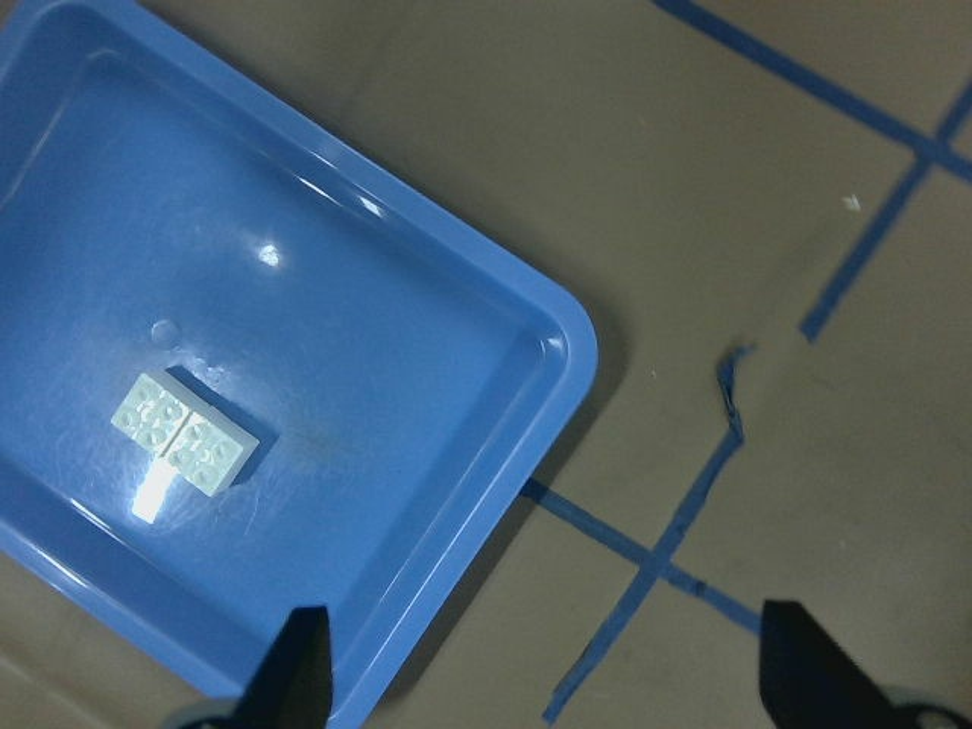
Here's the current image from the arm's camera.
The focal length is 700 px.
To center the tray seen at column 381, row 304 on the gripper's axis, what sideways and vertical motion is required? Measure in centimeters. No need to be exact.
left by 7 centimeters, then up by 7 centimeters
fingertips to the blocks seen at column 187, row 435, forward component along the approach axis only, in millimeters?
about 195 millimeters
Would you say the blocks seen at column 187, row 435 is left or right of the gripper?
left
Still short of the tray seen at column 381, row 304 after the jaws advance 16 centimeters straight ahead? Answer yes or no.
yes
